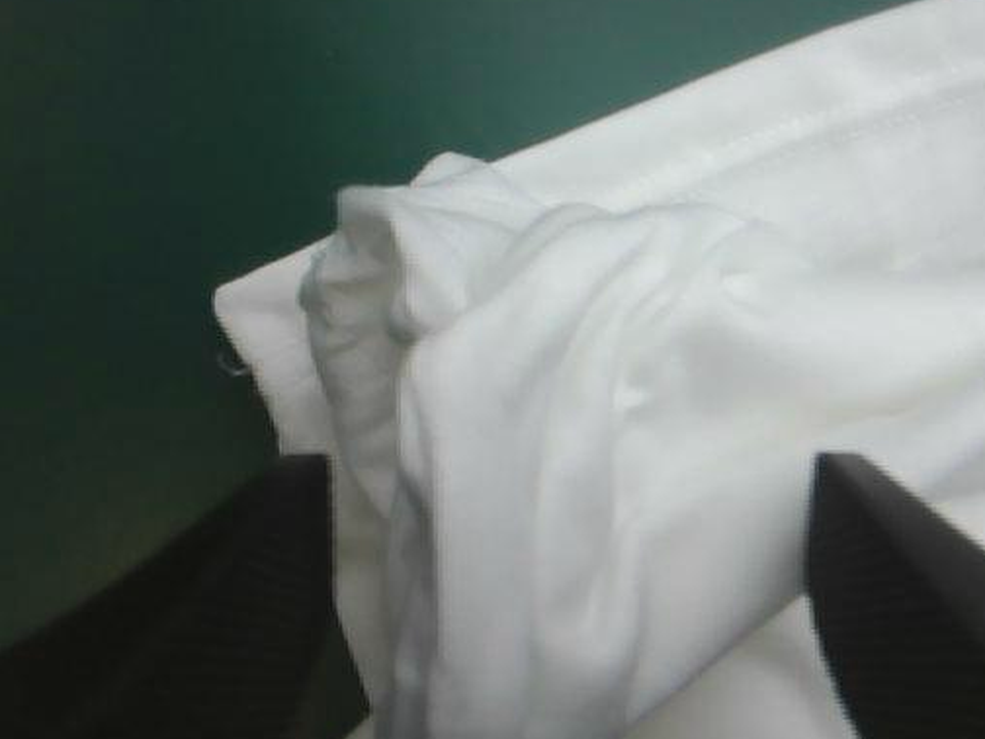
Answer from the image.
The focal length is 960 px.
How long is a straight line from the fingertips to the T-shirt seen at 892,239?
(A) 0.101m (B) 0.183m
(A)
